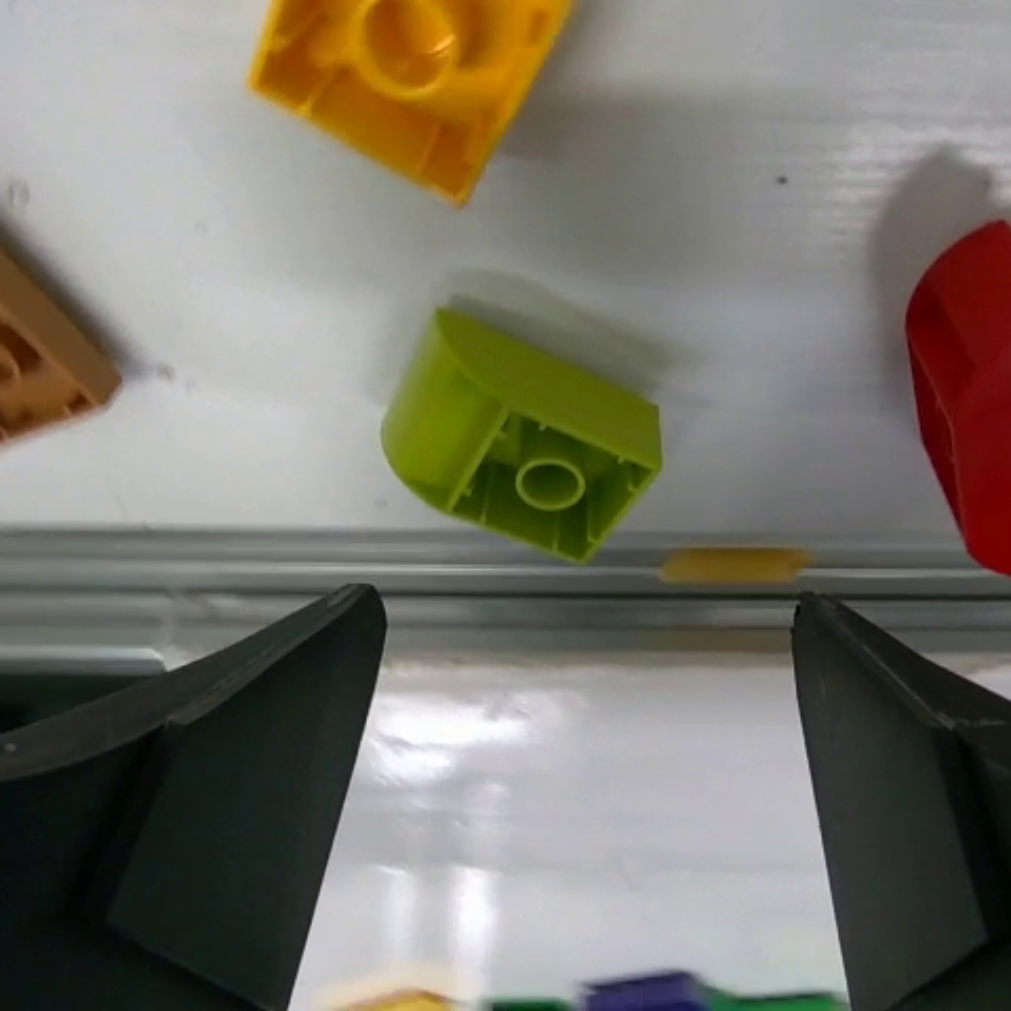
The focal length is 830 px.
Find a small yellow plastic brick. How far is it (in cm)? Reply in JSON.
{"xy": [415, 83], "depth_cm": 10.9}
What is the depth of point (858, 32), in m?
0.122
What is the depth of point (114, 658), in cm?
23.0
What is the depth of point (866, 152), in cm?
13.5
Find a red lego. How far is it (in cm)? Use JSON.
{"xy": [997, 331], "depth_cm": 13.0}
